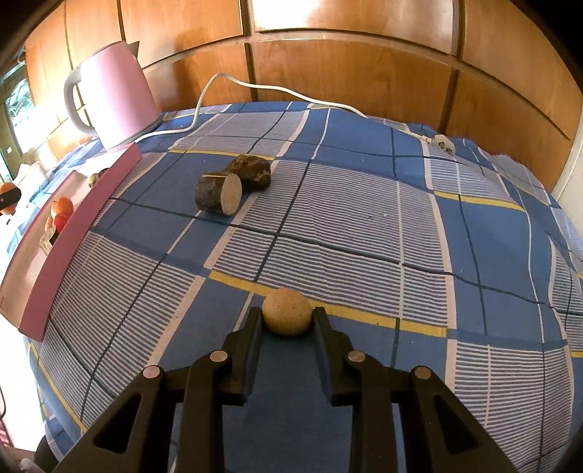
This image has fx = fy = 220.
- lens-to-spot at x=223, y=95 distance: 15.5 inches
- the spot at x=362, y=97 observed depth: 12.9 inches
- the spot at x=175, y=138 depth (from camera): 11.7 inches
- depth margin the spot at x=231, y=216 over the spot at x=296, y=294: 2.7 inches
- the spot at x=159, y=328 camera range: 4.8 inches
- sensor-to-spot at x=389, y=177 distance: 8.3 inches
